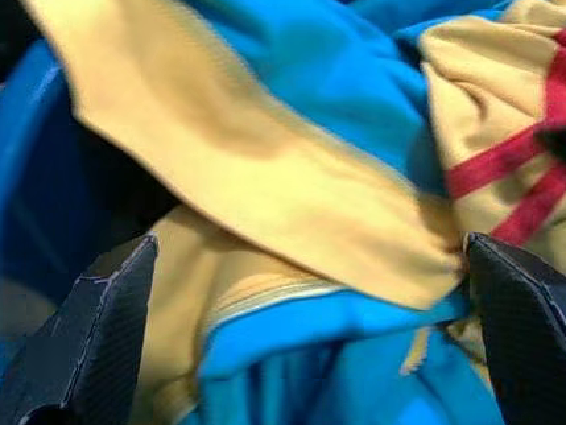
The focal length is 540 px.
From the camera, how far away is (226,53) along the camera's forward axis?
0.170 metres

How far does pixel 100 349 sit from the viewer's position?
7.5 centimetres

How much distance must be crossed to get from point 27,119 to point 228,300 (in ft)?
0.257

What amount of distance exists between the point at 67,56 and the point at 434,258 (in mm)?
134

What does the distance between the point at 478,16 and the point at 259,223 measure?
134mm

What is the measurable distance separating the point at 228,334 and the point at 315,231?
42 mm

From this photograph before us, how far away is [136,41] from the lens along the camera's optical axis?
0.515 feet

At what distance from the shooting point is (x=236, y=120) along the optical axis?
0.175 m

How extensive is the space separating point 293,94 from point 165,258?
0.070m

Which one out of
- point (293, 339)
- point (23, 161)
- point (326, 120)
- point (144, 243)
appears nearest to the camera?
point (144, 243)

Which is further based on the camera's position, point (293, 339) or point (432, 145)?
point (432, 145)

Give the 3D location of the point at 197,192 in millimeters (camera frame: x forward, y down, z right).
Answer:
(162, -6, -26)

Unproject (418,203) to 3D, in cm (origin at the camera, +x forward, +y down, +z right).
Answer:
(20.0, -0.3, 4.9)

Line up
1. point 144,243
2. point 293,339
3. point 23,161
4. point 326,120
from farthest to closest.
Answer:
point 326,120 → point 293,339 → point 23,161 → point 144,243

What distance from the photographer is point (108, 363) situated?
0.255 feet

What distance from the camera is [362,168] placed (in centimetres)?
19.5

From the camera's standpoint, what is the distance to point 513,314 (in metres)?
0.092

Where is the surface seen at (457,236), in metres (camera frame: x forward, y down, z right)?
(0.200, 0.009, 0.062)

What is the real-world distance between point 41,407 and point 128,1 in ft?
0.417

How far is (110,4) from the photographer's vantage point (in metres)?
0.154

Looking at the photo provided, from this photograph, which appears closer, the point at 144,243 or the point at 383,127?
the point at 144,243

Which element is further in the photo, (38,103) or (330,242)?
(330,242)

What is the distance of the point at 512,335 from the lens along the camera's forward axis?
0.303 ft
